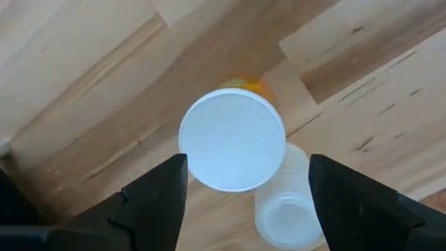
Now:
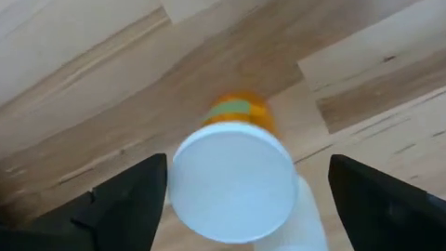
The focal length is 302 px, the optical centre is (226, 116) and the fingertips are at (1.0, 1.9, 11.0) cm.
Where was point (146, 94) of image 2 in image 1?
[154, 89]
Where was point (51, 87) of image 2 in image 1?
[76, 94]
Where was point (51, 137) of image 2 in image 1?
[79, 137]
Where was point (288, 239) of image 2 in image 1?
[282, 186]
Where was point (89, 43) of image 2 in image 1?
[101, 53]
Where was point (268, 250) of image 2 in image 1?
[267, 197]
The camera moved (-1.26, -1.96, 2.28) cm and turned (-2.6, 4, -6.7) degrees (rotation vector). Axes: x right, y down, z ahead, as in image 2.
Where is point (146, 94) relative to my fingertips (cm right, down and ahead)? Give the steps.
Same point in image 1: (154, 89)
Lens distortion: small
Corrected for the turn = (154, 89) rotated by (2.6, -4, 6.7) degrees = (135, 65)
Parallax in y = 65 - 94 = -29 px
Pixels from centre = 65 - 116 = -51 px
Depth = (focal length × move down - pixels from centre × move ahead) / parallax = (302 × (-1.96) - (-51) × 2.28) / (-29) = (-591.92 - (-116.28)) / (-29) = -475.64 / (-29) = 16.4 cm
Right of the camera = (x - centre x) × depth / focal length = (146 - 226) × 16.4 / 302 = -4.3 cm
Down from the camera = (y - centre y) × depth / focal length = (94 - 116) × 16.4 / 302 = -1.2 cm
Offset = (right, down, depth) - fingertips = (-4.3, -1.2, 16.4) - (1.0, 1.9, 11.0) = (-5.3, -3.1, 5.4) cm
Between the fingers? no
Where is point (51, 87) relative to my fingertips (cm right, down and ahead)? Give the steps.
Same point in image 1: (76, 94)
Lens distortion: small
Corrected for the turn = (76, 94) rotated by (2.6, -4, 6.7) degrees = (52, 60)
Parallax in y = 60 - 87 = -27 px
Pixels from centre = 60 - 116 = -56 px
Depth = (focal length × move down - pixels from centre × move ahead) / parallax = (302 × (-1.96) - (-56) × 2.28) / (-27) = (-591.92 - (-127.68)) / (-27) = -464.24 / (-27) = 17.2 cm
Right of the camera = (x - centre x) × depth / focal length = (51 - 226) × 17.2 / 302 = -10.0 cm
Down from the camera = (y - centre y) × depth / focal length = (87 - 116) × 17.2 / 302 = -1.7 cm
Offset = (right, down, depth) - fingertips = (-10.0, -1.7, 17.2) - (1.0, 1.9, 11.0) = (-11.0, -3.6, 6.2) cm
Between the fingers? no
